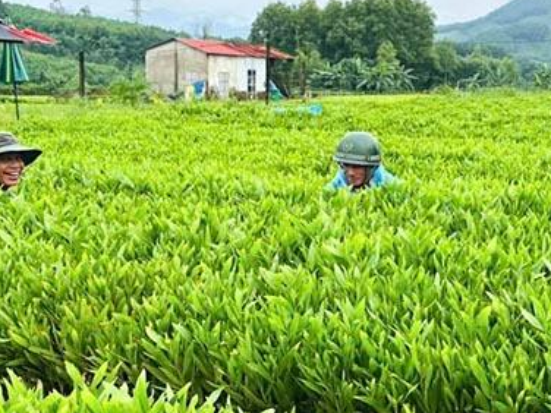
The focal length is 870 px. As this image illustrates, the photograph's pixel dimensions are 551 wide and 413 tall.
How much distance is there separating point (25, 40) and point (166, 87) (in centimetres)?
4663

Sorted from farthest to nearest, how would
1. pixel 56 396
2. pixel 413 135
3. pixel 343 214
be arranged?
1. pixel 413 135
2. pixel 343 214
3. pixel 56 396

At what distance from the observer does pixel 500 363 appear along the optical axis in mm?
2760

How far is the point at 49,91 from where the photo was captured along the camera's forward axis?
5982 cm

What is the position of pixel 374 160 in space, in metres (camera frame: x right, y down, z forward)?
(0.86, -0.40, 7.52)

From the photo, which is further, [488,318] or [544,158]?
[544,158]

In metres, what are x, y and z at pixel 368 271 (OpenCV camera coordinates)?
(0.41, 0.28, 3.77)

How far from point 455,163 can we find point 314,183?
213 inches

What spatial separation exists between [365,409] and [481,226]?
210cm

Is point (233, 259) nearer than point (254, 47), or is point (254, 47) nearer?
point (233, 259)

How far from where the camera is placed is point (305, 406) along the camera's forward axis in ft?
10.2

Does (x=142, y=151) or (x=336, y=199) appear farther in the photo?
(x=142, y=151)

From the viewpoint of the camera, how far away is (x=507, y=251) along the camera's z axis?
4.05m

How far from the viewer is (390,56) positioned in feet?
247

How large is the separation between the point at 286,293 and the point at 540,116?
2148 cm

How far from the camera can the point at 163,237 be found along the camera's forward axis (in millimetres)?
4759

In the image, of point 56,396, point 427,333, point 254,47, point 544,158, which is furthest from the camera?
point 254,47

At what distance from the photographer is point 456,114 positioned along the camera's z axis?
2475 cm

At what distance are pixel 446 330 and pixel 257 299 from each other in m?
0.84

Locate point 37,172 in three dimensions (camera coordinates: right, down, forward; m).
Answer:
(-1.87, -0.27, 7.44)

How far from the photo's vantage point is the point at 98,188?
6924 mm

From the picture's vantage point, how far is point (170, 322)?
11.6 feet

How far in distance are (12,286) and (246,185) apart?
106 inches
